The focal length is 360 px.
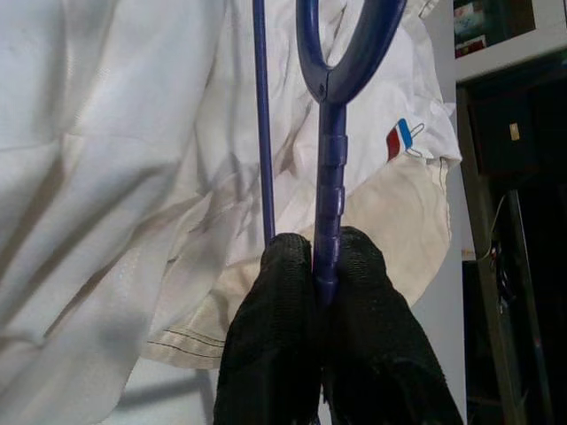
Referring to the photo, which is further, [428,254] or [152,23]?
[428,254]

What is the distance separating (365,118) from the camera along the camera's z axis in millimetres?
281

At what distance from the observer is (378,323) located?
6.2 centimetres

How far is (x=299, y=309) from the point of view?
66 mm

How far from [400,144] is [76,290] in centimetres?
29.2

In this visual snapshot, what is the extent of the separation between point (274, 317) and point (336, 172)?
0.031m

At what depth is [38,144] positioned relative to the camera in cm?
9.1

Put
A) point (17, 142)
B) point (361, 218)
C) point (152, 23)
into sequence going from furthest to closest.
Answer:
point (361, 218) > point (152, 23) > point (17, 142)

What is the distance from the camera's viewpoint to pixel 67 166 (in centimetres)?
9.8

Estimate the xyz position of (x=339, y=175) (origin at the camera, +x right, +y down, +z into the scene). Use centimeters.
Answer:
(1.2, -0.7, 7.4)

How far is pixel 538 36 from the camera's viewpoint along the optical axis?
973 mm

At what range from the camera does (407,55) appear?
31.9cm

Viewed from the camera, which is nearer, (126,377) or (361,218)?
(126,377)

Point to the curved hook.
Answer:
(351, 43)

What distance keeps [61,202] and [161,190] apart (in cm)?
3.6

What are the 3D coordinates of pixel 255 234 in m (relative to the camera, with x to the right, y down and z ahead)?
(-0.014, 0.013, 0.174)

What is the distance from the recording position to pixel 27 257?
0.097m

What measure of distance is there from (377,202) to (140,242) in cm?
20.8
